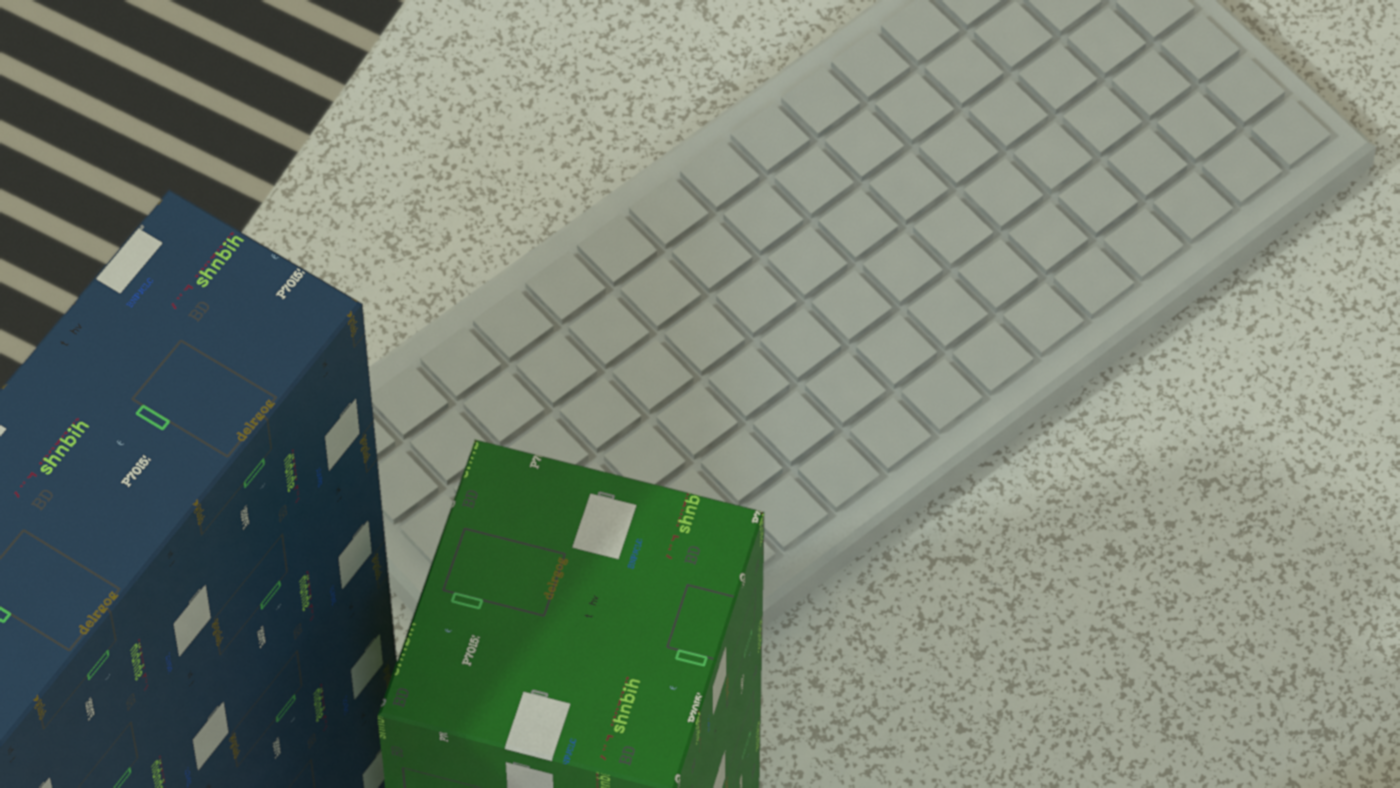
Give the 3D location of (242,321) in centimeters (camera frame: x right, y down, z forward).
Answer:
(-10.3, -1.6, 134.5)

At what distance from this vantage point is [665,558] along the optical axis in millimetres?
1417

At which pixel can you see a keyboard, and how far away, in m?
(871,269), 1.676 m

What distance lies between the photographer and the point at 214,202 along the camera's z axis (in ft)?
8.843

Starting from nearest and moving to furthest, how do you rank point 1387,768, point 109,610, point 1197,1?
1. point 109,610
2. point 1387,768
3. point 1197,1

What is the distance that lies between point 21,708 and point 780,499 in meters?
0.385

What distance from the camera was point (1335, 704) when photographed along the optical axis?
1.627 m

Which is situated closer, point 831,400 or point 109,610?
point 109,610

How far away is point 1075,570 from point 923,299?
8.9 cm

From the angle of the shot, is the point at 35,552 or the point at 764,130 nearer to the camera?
the point at 35,552

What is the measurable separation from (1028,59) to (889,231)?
72 millimetres

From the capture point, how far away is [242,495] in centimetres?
134.4

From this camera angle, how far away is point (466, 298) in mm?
1676

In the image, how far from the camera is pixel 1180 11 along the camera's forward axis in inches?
67.70

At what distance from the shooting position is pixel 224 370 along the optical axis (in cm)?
133.9

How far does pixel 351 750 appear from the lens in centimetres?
150.6

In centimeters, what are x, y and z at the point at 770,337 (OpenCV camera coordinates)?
(2.0, -1.6, 166.5)

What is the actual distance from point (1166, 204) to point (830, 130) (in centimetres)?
9.8
